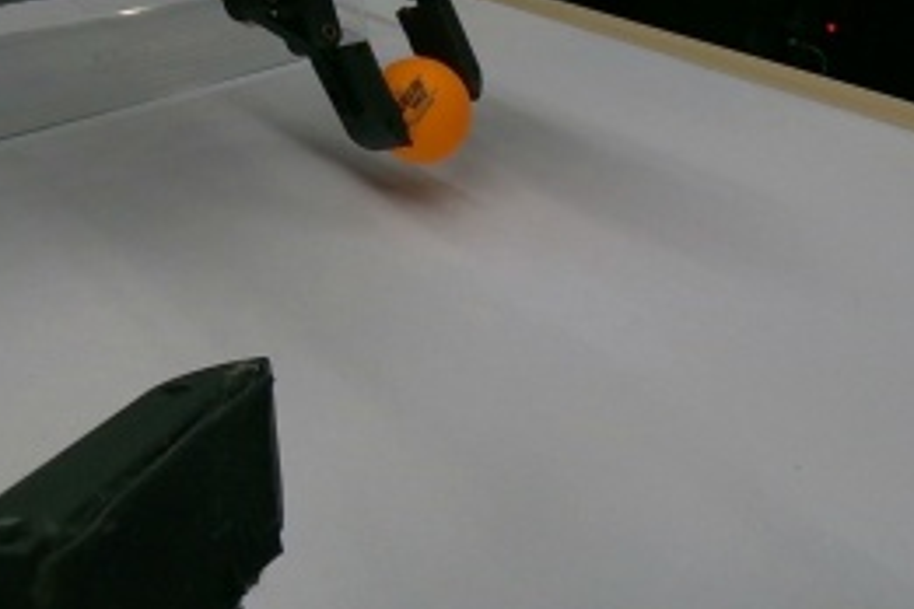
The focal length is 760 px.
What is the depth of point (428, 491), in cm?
19.8
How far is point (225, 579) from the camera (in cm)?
7.5
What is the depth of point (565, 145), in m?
0.363
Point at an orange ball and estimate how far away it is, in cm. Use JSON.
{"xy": [428, 89], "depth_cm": 28.1}
